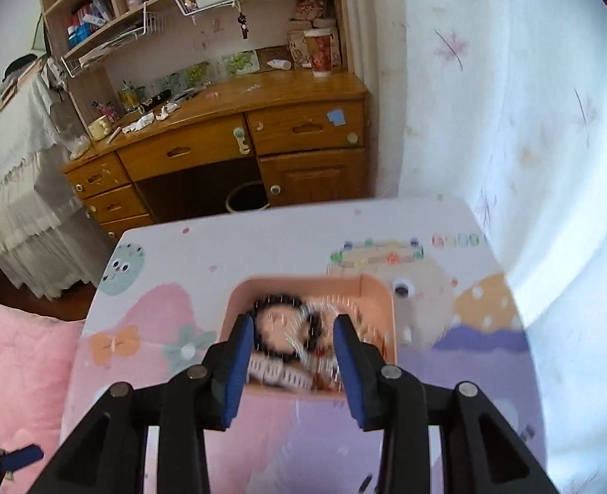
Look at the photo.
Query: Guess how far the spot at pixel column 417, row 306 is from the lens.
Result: 29.8 cm
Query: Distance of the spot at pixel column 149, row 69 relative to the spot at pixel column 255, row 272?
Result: 125.2 cm
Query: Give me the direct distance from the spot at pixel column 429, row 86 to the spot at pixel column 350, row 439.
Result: 47.0 cm
